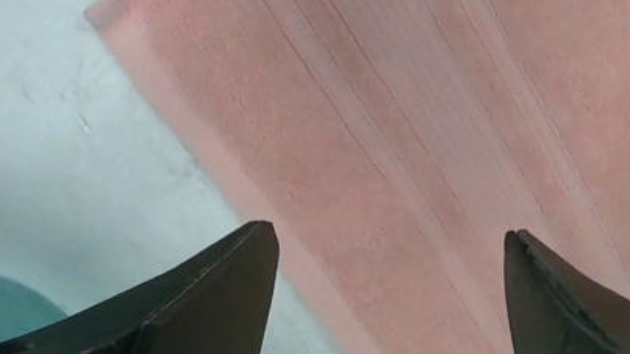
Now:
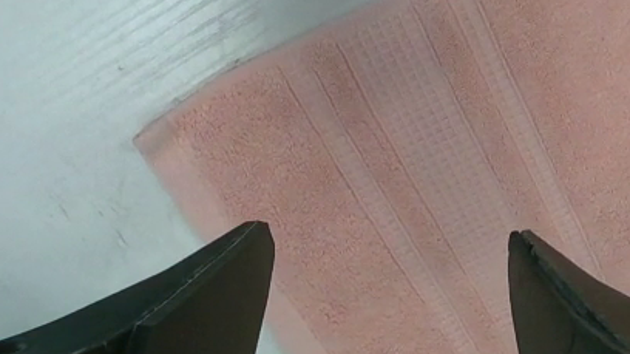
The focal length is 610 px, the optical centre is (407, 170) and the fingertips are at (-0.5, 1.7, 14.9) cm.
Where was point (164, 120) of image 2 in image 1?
out of view
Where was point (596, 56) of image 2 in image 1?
out of view
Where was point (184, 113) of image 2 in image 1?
out of view
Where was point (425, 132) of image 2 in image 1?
out of view
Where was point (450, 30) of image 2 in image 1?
out of view
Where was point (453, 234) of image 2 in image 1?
[409, 106]
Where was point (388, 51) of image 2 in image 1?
out of view
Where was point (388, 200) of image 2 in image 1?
[341, 71]
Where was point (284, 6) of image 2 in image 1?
out of view
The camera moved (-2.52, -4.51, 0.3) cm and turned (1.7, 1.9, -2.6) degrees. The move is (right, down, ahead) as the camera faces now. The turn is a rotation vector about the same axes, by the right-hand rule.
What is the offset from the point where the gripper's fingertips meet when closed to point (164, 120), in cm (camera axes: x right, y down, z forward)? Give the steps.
In image 1: out of view, so can't triangulate
Depth by eye ~ 22.0 cm
Right of the camera = (x - centre x) * depth / focal length = (164 - 407) * 22.0 / 610 = -8.8 cm
Down from the camera = (y - centre y) * depth / focal length = (120 - 170) * 22.0 / 610 = -1.8 cm
Offset = (right, down, depth) - fingertips = (-8.8, -1.8, 22.0) - (-0.5, 1.7, 14.9) = (-8.3, -3.5, 7.1) cm
Between the fingers? no
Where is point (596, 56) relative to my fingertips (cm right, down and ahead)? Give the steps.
In image 1: out of view, so can't triangulate
Depth by eye ~ 22.8 cm
Right of the camera = (x - centre x) * depth / focal length = (596 - 407) * 22.8 / 610 = 7.1 cm
Down from the camera = (y - centre y) * depth / focal length = (56 - 170) * 22.8 / 610 = -4.3 cm
Offset = (right, down, depth) - fingertips = (7.1, -4.3, 22.8) - (-0.5, 1.7, 14.9) = (7.6, -6.0, 7.9) cm
Between the fingers? no
